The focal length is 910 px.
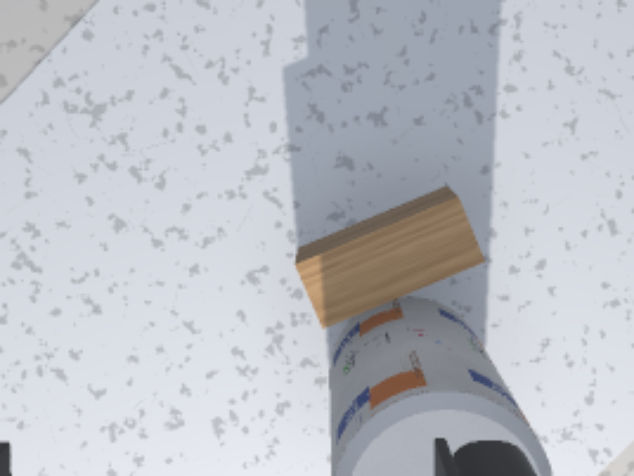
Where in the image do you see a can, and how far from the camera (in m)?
[393,427], 0.266 m

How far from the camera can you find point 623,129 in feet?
1.219

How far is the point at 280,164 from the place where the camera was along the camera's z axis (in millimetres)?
375

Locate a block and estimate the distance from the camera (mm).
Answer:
(386, 256), 348 mm

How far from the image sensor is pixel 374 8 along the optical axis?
363 millimetres

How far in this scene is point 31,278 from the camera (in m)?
0.384

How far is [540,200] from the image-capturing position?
0.377 meters
